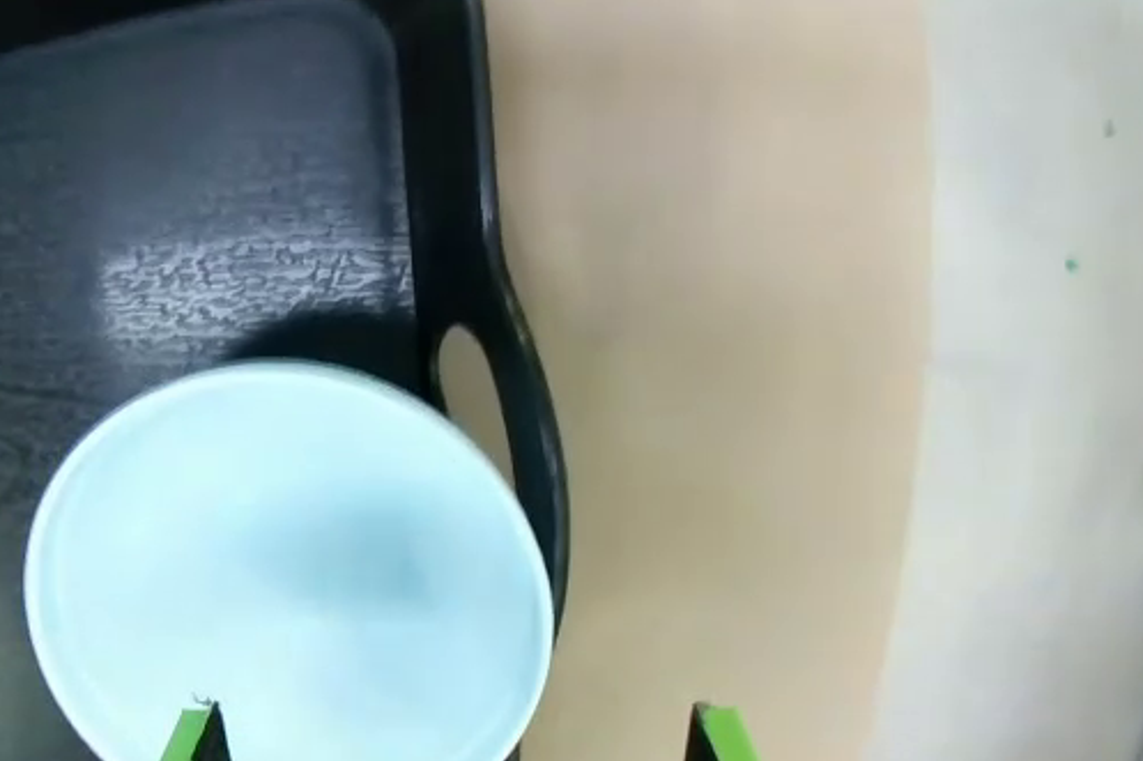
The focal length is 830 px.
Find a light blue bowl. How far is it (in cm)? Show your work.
Location: (290, 601)
Opposite edges: (49, 487), (532, 713)
Span in pixels = √((532 - 49)² + (713 - 487)²) = 533 px
True span ≈ 10.9 cm
Distance = focal length × true span / span in pixels = 830 × 10.9 / 533 = 17.0 cm
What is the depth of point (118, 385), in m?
0.20
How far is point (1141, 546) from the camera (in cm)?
115.7
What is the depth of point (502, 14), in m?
0.17
